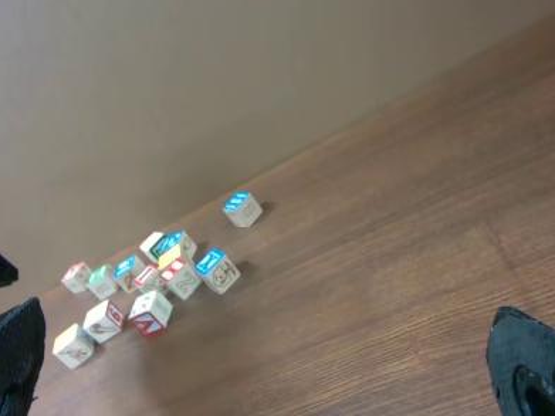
**Turning the photo 90 degrees so its left edge becomes the bottom, would the whitish animal cube seen at column 216, row 267 be below or above the gripper?**
below

**Which vertical edge of the picture, right or left, is nearest to the cream cube seen at column 149, row 315?**
left

**Between the cream cube seen at column 149, row 315 and the image centre, which has the larger pixel x-coordinate, the centre or the object?**
the centre

**Is the gripper's left side, from the camera's view, the side facing the whitish animal cube seen at column 216, row 267?**
yes

